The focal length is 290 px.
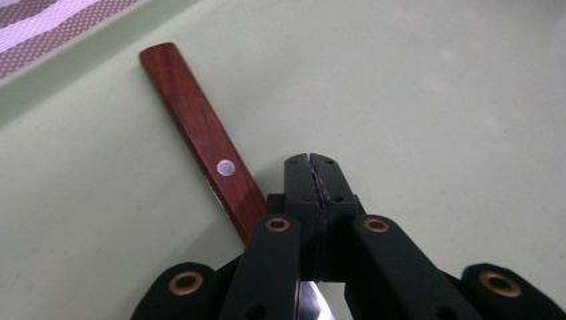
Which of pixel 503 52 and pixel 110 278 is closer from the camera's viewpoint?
pixel 110 278

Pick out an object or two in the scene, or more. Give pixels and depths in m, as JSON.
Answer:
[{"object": "reddish wooden handle", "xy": [196, 126], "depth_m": 0.111}]

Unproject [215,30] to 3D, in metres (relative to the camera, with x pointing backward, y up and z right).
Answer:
(-0.139, 0.063, -0.032)

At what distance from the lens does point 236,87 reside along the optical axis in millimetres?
128

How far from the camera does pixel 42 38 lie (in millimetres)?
126

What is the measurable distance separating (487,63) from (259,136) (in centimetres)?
14.1

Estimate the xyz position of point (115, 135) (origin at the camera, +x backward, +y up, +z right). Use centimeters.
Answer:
(-11.0, 0.9, -6.4)

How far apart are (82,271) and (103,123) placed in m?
0.054

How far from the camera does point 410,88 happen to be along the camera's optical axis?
0.145 m

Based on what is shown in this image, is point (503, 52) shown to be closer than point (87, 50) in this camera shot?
No

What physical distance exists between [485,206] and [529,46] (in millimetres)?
121

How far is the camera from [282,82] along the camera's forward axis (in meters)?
0.133

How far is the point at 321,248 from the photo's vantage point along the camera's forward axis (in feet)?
0.244

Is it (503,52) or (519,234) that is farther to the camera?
(503,52)

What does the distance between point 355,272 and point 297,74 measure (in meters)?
0.097

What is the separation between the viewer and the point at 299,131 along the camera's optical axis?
12.4cm

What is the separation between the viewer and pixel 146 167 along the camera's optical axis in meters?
0.107

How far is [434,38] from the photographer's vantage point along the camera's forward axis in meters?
0.164
